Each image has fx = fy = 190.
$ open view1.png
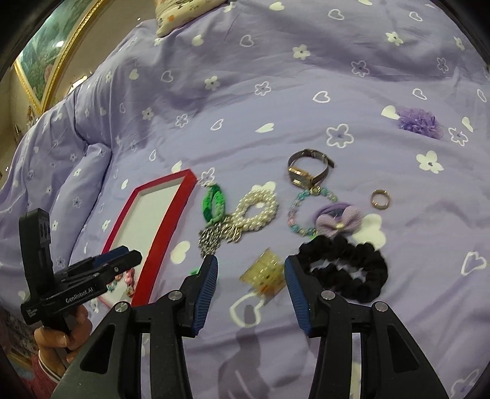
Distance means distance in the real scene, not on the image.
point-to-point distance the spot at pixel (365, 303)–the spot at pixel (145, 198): 487 millimetres
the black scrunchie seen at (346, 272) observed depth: 134 millimetres
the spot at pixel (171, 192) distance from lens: 381 millimetres
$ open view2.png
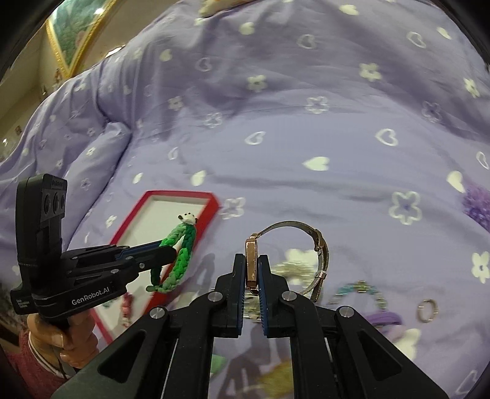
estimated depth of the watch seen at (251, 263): 116 millimetres
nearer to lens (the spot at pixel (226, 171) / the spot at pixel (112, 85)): The spot at pixel (226, 171)
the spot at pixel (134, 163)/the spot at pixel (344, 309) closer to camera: The spot at pixel (344, 309)
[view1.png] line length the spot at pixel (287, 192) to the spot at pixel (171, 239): 193 millimetres
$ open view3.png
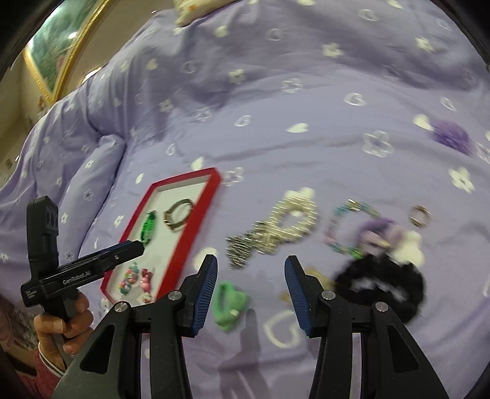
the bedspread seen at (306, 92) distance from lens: 340 millimetres
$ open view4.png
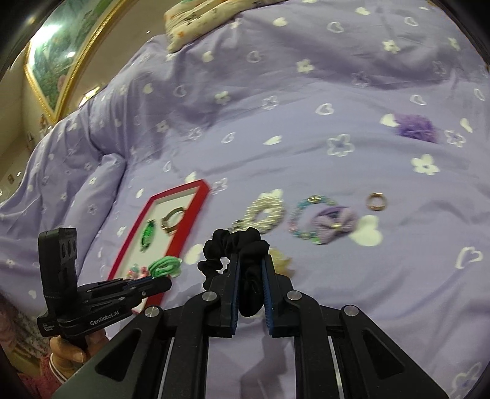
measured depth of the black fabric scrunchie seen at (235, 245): 131 millimetres
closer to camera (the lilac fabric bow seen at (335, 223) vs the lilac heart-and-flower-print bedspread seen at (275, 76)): The lilac fabric bow
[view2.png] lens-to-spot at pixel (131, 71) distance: 404 millimetres
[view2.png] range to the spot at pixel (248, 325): 169 millimetres
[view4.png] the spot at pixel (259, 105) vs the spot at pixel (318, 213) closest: The spot at pixel (318, 213)
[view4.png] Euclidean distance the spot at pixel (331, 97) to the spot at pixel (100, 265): 793 millimetres
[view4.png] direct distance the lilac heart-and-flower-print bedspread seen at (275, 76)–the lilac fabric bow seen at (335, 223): 429 millimetres
